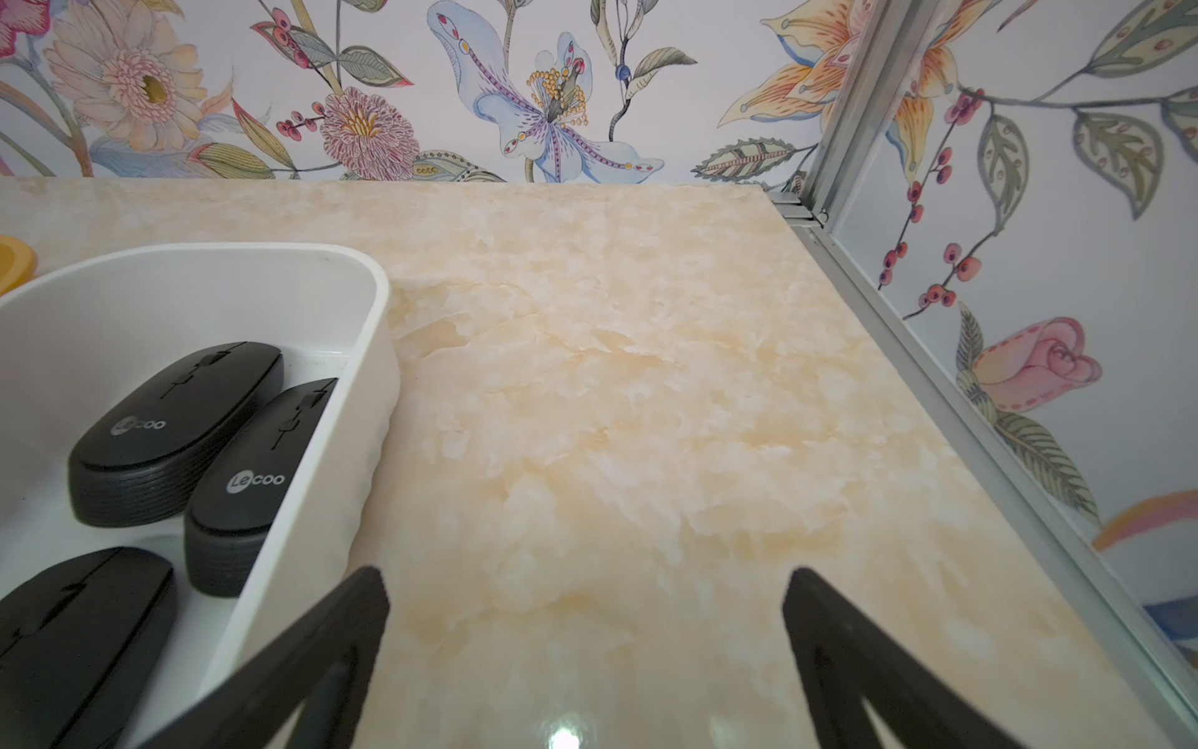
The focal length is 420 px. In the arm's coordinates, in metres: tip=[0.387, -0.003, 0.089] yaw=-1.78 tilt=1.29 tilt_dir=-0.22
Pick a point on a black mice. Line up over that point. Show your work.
Black mice: at (239, 492)
Where the gripper would land: (579, 687)
Error right in the picture ~ -0.132 m
Error up in the picture ~ 0.050 m
Picture right, in the arm's axes = (cos(yaw), sin(yaw)) = (cos(-1.78), sin(-1.78)) = (-0.208, -0.978)
Picture up, in the arm's axes = (-sin(yaw), cos(yaw)) = (0.978, -0.208)
Move = error right * picture right + error up * picture up = -0.132 * (-0.208, -0.978) + 0.050 * (0.978, -0.208) = (0.076, 0.119) m
Goal = tip + move = (0.387, -0.003) + (0.076, 0.119) = (0.463, 0.116) m
Distance to move = sqrt(0.076**2 + 0.119**2) = 0.141 m
Lined up to begin with (within 0.02 m)? 0.141 >= 0.02, so no
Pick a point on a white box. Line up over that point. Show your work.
White box: at (97, 323)
Where the gripper would land: (579, 687)
Error right in the picture ~ -0.240 m
Error up in the picture ~ 0.125 m
Picture right, in the arm's axes = (cos(yaw), sin(yaw)) = (cos(-1.78), sin(-1.78)) = (-0.208, -0.978)
Picture up, in the arm's axes = (-sin(yaw), cos(yaw)) = (0.978, -0.208)
Move = error right * picture right + error up * picture up = -0.240 * (-0.208, -0.978) + 0.125 * (0.978, -0.208) = (0.172, 0.209) m
Goal = tip + move = (0.387, -0.003) + (0.172, 0.209) = (0.559, 0.206) m
Distance to move = sqrt(0.172**2 + 0.209**2) = 0.271 m
Lined up to begin with (within 0.02 m)? 0.271 >= 0.02, so no
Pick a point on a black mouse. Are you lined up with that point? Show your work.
Black mouse: at (89, 615)
Where the gripper would land: (579, 687)
Error right in the picture ~ -0.164 m
Error up in the picture ~ 0.012 m
Picture right, in the arm's axes = (cos(yaw), sin(yaw)) = (cos(-1.78), sin(-1.78)) = (-0.208, -0.978)
Picture up, in the arm's axes = (-sin(yaw), cos(yaw)) = (0.978, -0.208)
Move = error right * picture right + error up * picture up = -0.164 * (-0.208, -0.978) + 0.012 * (0.978, -0.208) = (0.046, 0.158) m
Goal = tip + move = (0.387, -0.003) + (0.046, 0.158) = (0.433, 0.155) m
Distance to move = sqrt(0.046**2 + 0.158**2) = 0.165 m
Lined up (within 0.02 m)? 0.165 >= 0.02, so no
